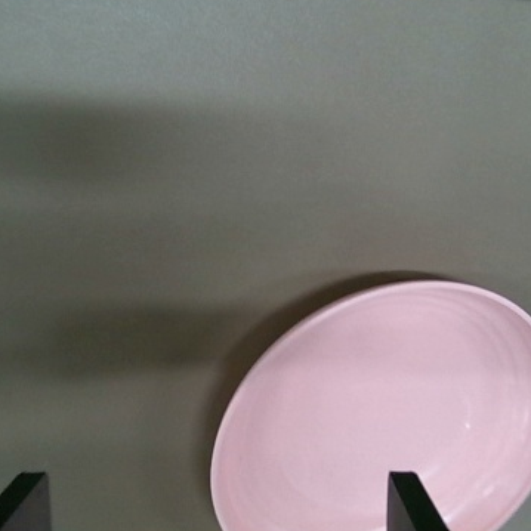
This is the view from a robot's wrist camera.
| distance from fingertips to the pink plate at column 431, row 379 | 0.188m |
